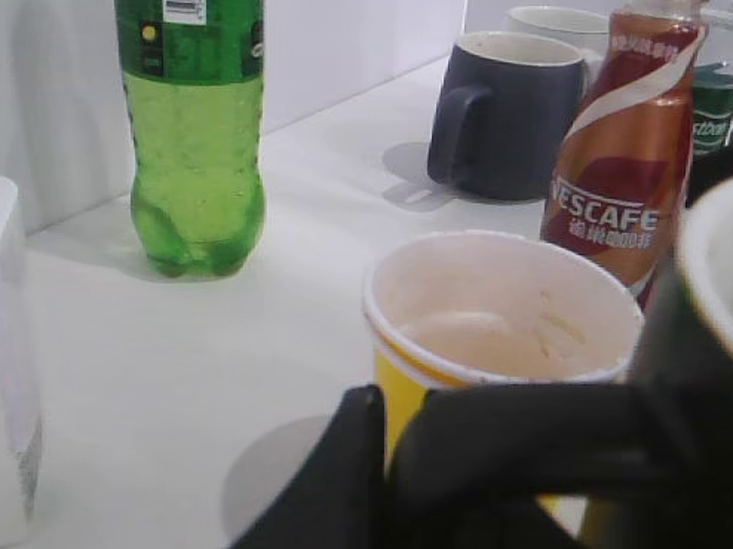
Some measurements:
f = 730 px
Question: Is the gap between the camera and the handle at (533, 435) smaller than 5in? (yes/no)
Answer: yes

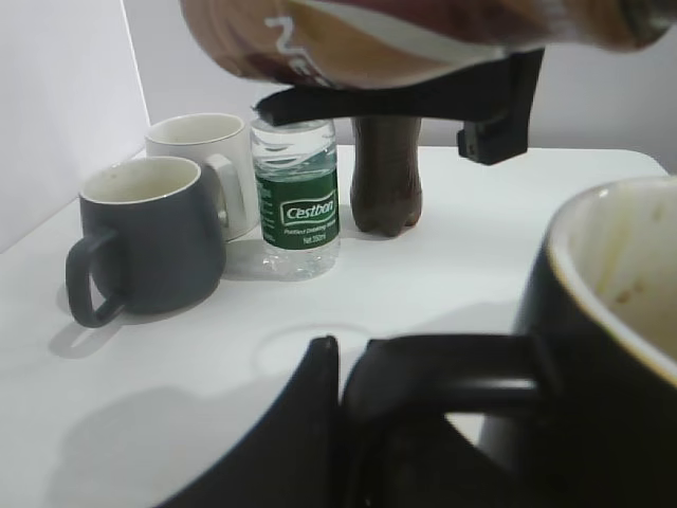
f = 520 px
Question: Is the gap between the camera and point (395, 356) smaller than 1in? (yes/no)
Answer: no

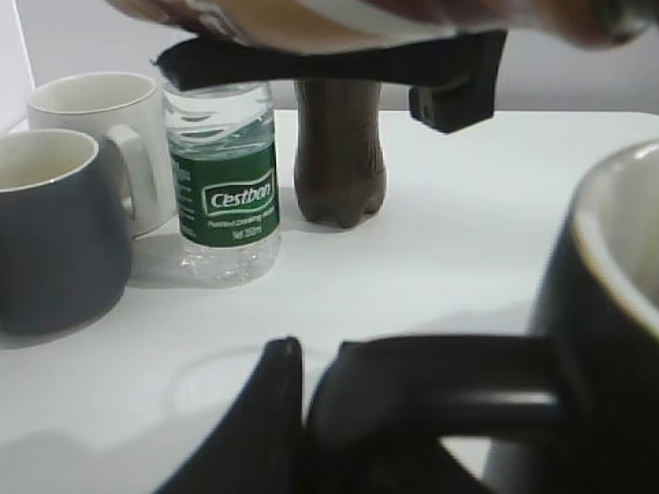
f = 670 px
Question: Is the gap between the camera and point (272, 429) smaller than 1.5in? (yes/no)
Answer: no

